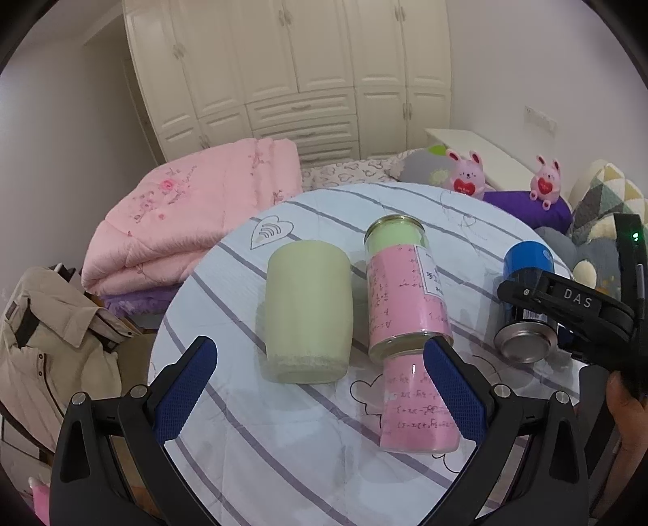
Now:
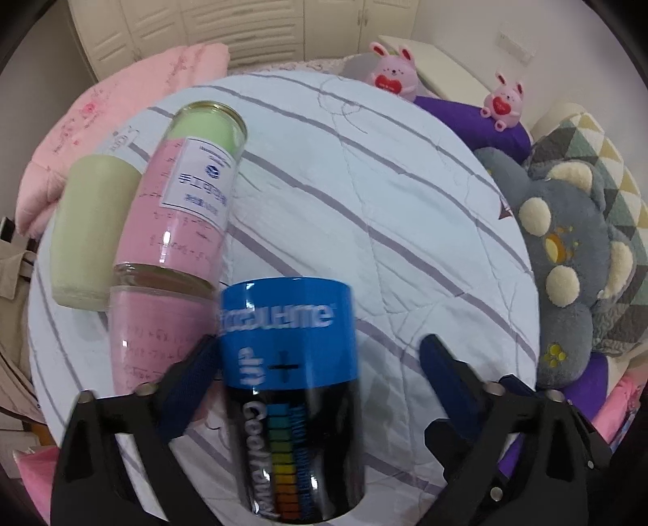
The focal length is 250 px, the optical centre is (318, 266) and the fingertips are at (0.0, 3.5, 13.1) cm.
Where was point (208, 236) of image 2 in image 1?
[447, 315]
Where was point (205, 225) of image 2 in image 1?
[446, 307]
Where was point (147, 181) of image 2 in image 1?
[400, 274]
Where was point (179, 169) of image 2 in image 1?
[423, 268]
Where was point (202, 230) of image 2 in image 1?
[446, 310]
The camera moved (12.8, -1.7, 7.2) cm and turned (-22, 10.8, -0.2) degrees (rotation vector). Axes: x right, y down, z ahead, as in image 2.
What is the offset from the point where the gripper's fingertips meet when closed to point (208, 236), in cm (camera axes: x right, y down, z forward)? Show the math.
Same point in image 1: (447, 315)
Lens distortion: too large to triangulate
Depth by eye ≈ 12.4 cm
Right of the camera ≈ -5.9 cm
Down from the camera ≈ -1.6 cm
From the fingertips = (right, down, depth) - fingertips = (-5.9, -1.6, 12.4) - (0.0, 3.5, 13.1) = (-5.9, -5.1, -0.7) cm
Between the fingers? no
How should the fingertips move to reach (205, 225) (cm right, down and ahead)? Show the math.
Same point in image 1: (446, 307)
Lens distortion: too large to triangulate
Depth by eye ≈ 12.3 cm
Right of the camera ≈ -6.0 cm
Down from the camera ≈ -2.2 cm
From the fingertips = (right, down, depth) - fingertips = (-6.0, -2.2, 12.3) - (0.0, 3.5, 13.1) = (-6.0, -5.7, -0.8) cm
Between the fingers? no
